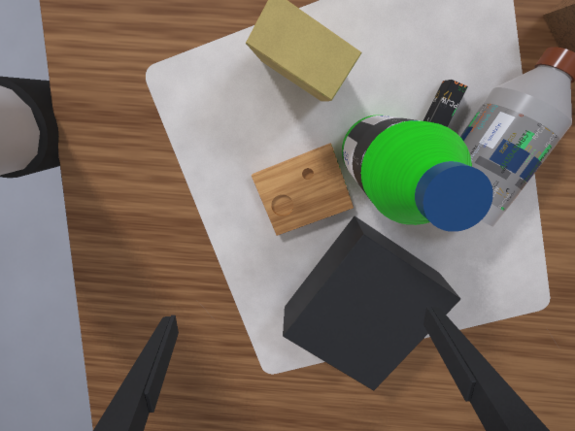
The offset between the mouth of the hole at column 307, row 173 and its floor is 0.006 m.
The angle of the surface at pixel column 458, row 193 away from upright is 90 deg.
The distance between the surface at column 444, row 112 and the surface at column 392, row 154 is 0.146 m.
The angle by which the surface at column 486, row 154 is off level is 37 deg.
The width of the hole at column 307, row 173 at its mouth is 0.011 m.
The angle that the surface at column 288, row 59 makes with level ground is 0 deg.
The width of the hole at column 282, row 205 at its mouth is 0.021 m.
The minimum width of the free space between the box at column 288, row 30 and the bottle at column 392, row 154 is 0.035 m.
